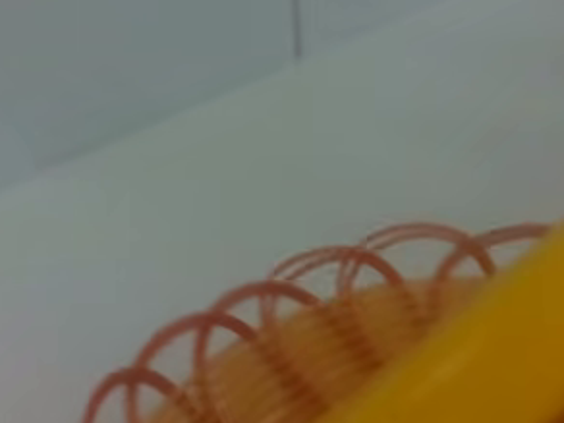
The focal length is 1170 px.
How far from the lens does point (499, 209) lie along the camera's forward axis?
19.44 inches

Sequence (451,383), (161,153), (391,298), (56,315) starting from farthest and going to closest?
(161,153)
(56,315)
(391,298)
(451,383)

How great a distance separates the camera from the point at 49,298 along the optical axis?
0.446 metres

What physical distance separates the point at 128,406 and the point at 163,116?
354 mm

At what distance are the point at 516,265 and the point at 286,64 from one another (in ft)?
1.376

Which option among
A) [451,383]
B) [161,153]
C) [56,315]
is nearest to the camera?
[451,383]

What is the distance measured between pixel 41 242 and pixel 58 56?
109 millimetres

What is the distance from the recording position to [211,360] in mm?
316

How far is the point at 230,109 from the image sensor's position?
0.645m

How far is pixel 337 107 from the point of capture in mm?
632

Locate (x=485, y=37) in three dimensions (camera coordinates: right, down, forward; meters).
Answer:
(0.124, -0.107, 0.734)

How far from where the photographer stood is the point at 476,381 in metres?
0.279

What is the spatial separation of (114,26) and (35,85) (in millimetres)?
58

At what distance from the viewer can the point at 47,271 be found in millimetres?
468

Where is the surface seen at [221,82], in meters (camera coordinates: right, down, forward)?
(-0.034, -0.073, 0.661)

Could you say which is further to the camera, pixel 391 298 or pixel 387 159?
pixel 387 159

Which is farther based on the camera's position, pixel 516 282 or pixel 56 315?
pixel 56 315

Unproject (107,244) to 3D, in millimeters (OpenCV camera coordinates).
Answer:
(-73, 14, 490)

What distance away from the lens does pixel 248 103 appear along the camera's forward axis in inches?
25.60

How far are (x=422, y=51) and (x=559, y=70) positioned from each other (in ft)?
0.289

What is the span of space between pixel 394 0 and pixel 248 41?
0.155 m

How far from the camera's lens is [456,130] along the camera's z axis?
1.923 ft

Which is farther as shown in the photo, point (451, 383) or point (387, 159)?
point (387, 159)
